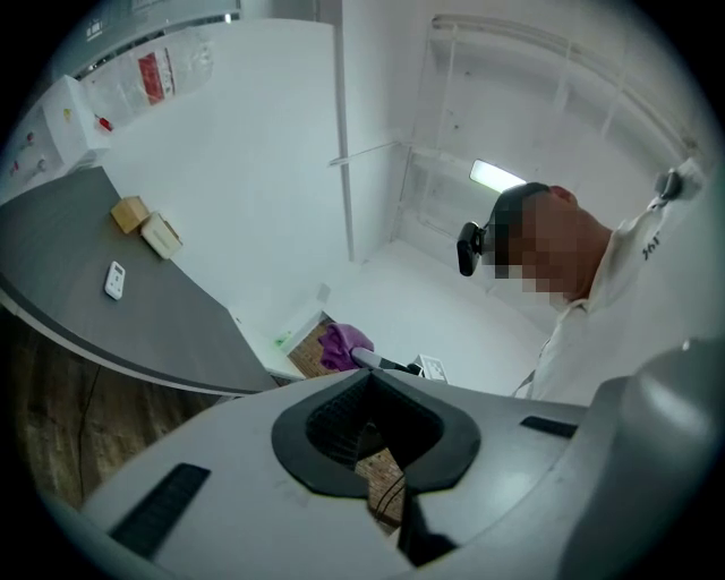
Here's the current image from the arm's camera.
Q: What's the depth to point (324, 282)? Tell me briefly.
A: Around 202 cm.
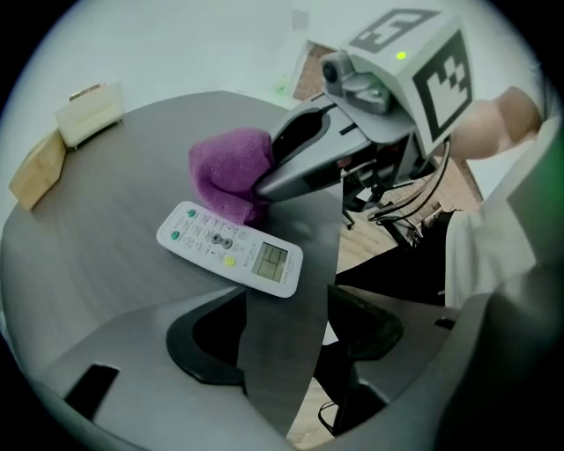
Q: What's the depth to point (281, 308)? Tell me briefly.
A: Around 11 cm.
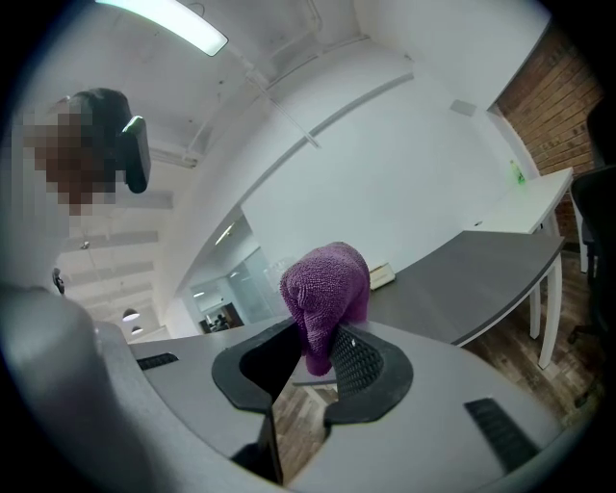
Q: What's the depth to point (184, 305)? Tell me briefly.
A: Around 293 cm.
